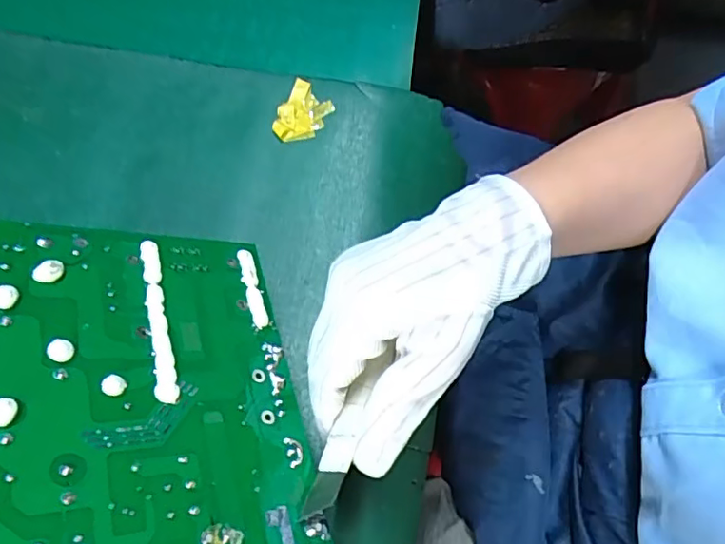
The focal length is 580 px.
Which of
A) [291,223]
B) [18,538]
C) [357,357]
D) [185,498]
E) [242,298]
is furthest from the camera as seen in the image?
[291,223]

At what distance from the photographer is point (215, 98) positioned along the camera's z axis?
422mm

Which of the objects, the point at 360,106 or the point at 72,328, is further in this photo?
the point at 360,106

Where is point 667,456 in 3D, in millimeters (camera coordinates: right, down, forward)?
(159, 96, 303)

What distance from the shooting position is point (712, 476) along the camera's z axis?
0.28 meters

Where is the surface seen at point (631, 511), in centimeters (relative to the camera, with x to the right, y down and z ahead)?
(17.5, 15.6, 37.7)

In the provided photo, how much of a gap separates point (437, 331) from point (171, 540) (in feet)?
0.44

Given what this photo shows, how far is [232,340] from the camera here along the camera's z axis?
28.2 cm

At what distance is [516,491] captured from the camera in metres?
0.40

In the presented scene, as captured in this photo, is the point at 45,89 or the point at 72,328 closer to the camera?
the point at 72,328

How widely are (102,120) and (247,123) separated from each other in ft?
0.34

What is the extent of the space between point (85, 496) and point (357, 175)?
26.3 centimetres

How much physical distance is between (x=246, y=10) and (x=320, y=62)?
0.07m

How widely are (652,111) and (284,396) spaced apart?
0.942 ft

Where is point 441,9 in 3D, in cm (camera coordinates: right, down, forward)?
(10.2, -33.7, 74.6)

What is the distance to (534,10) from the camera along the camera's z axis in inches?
29.26

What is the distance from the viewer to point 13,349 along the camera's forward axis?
0.741 feet

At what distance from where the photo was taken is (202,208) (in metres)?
0.39

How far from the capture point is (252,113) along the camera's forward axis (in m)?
0.42

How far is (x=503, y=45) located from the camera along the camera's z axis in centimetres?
77.9

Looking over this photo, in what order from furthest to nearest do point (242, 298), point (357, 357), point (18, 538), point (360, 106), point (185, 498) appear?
point (360, 106), point (242, 298), point (357, 357), point (185, 498), point (18, 538)

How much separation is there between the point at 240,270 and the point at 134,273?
55 millimetres

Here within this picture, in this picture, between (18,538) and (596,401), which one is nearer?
(18,538)
